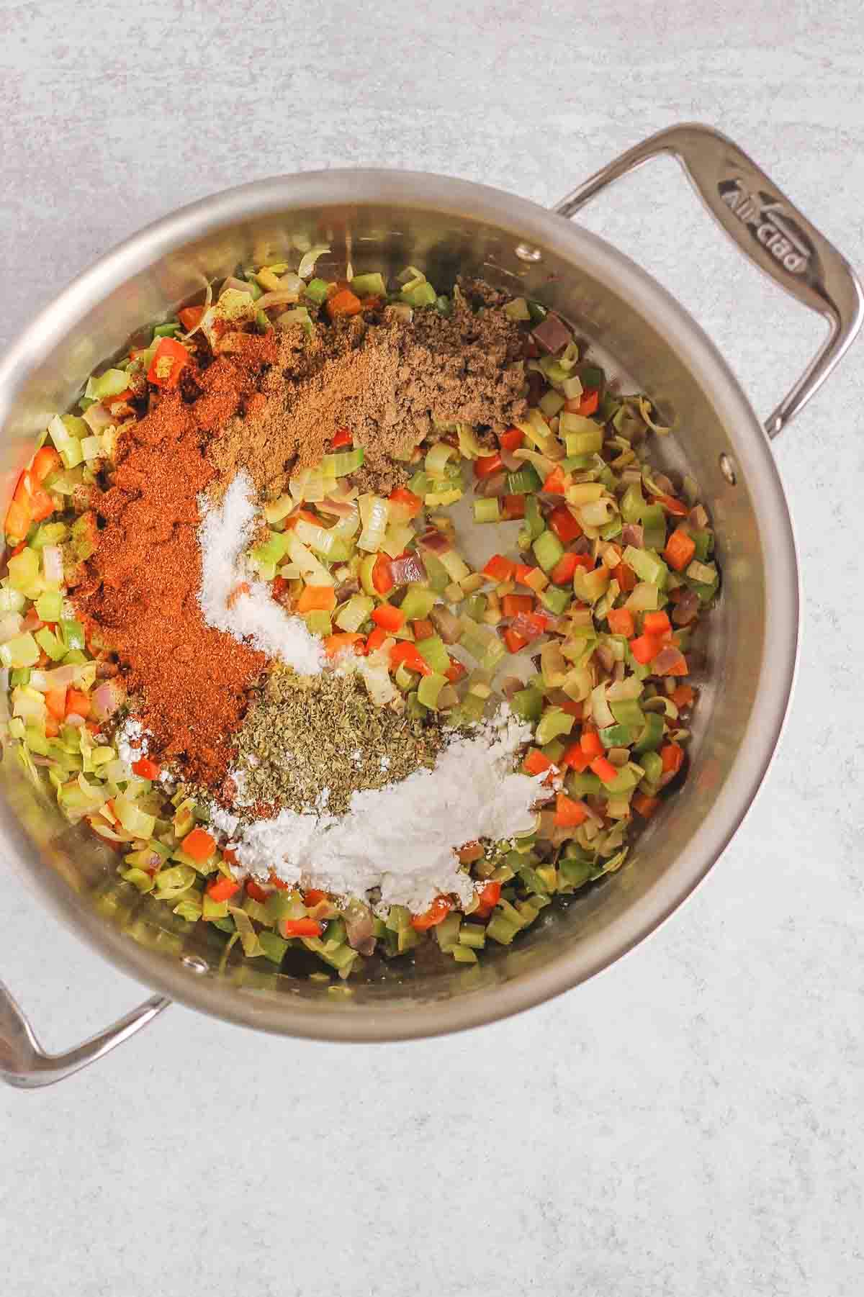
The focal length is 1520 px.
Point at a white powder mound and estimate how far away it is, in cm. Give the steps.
Position in the image: (406, 826)
Opposite edges: (243, 871), (536, 777)
Apparent span = √((536 − 243)² + (871 − 777)²) = 308 px
Actual span ≈ 11.3 cm
Depth = focal length × actual span ÷ apparent span = 1520 × 11.3 ÷ 308 = 55.8 cm
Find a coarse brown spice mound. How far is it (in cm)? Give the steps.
Position in the image: (376, 393)
Opposite edges: (210, 448), (522, 344)
Apparent span = √((522 − 210)² + (448 − 344)²) = 329 px
Actual span ≈ 12.0 cm
Depth = focal length × actual span ÷ apparent span = 1520 × 12.0 ÷ 329 = 55.4 cm
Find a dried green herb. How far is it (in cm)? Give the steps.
Position in the image: (327, 743)
Opposite edges: (239, 746), (446, 735)
Apparent span = √((446 − 239)² + (746 − 735)²) = 207 px
Actual span ≈ 7.6 cm
Depth = focal length × actual span ÷ apparent span = 1520 × 7.6 ÷ 207 = 55.8 cm
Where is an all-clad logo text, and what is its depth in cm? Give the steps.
Position in the image: (768, 224)
Opposite edges: (724, 181), (807, 266)
Apparent span = √((807 − 724)² + (266 − 181)²) = 119 px
Actual span ≈ 4.0 cm
Depth = focal length × actual span ÷ apparent span = 1520 × 4.0 ÷ 119 = 51.1 cm
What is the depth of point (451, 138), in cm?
59.1
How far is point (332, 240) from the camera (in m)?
0.54
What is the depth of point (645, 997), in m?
0.59
